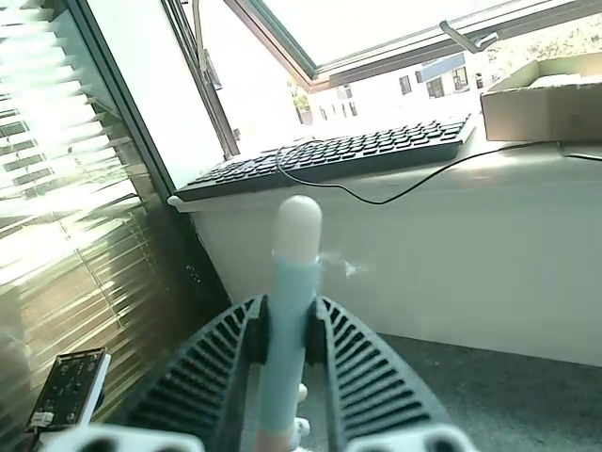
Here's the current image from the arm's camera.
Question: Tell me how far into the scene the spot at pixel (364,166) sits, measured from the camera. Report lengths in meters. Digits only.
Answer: 0.483

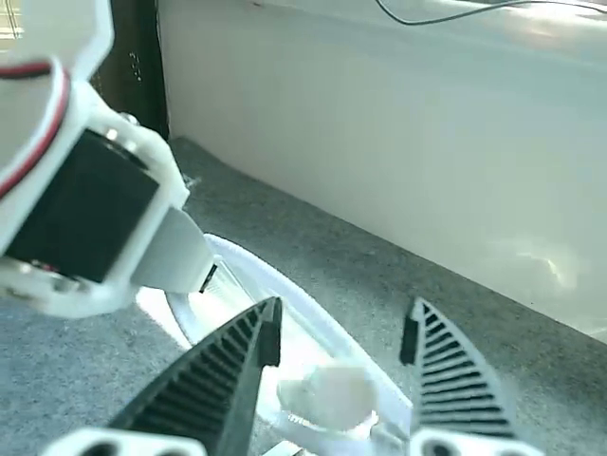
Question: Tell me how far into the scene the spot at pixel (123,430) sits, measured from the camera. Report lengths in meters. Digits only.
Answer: 0.075

